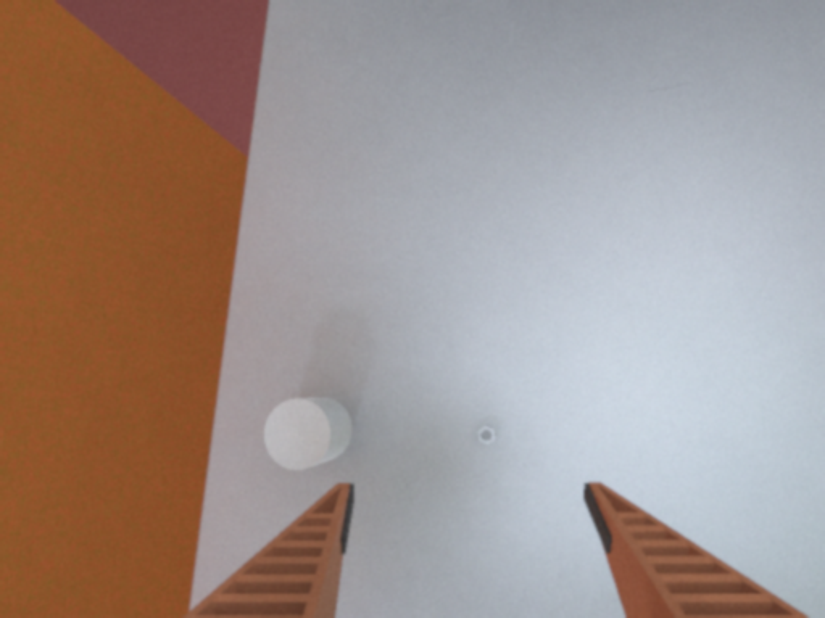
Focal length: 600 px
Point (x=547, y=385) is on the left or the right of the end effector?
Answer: Right
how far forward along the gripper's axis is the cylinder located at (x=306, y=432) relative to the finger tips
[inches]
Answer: 7.2 in
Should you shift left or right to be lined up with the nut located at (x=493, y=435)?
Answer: Right
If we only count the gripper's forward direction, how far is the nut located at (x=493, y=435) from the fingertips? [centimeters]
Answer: 19.7 cm
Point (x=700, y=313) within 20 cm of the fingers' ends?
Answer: No
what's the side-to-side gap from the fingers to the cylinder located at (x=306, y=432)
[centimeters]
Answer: Left 7.3 cm
